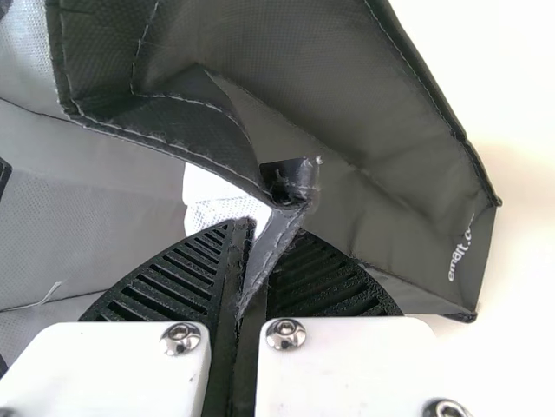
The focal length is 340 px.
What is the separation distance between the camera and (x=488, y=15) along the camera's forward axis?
325 mm

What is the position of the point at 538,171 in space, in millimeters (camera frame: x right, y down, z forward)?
(285, -40, 369)

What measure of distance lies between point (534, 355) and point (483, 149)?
0.23m

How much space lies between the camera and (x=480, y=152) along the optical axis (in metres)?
0.41

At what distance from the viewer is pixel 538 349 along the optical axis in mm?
304

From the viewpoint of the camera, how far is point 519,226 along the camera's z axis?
0.35 m

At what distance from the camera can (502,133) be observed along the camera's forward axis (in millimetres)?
406

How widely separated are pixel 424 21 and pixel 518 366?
35.5cm

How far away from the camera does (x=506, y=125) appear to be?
40.8 cm

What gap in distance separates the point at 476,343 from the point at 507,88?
28.2 cm

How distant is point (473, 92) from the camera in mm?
415

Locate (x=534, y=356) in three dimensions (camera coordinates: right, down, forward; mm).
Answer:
(231, 134, 303)

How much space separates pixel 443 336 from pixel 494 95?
286 millimetres

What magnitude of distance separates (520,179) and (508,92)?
0.10m

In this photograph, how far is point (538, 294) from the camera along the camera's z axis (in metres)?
0.32

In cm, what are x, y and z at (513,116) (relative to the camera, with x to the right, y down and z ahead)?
(28.6, -11.0, 40.8)

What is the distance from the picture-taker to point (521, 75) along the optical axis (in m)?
0.36

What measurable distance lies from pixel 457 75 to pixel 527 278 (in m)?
0.24
